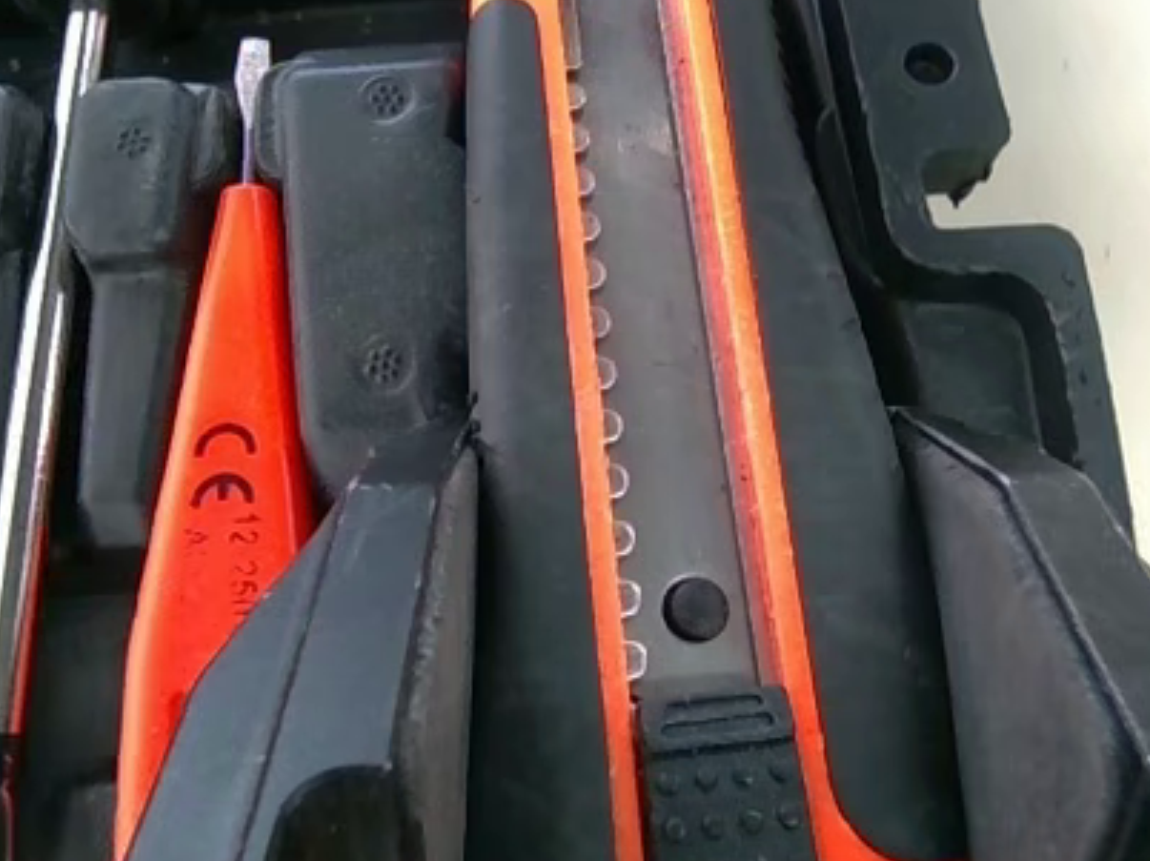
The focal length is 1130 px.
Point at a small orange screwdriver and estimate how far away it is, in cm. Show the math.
Position in the image: (233, 516)
Opposite edges: (170, 453), (308, 478)
Apparent span = √((308 - 170)² + (478 - 453)²) = 140 px
Real span ≈ 1.3 cm
Distance from the camera = focal length × real span / apparent span = 1130 × 1.3 / 140 = 10.5 cm
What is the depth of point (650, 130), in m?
0.099
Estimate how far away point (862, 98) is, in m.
0.107
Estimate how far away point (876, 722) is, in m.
0.079
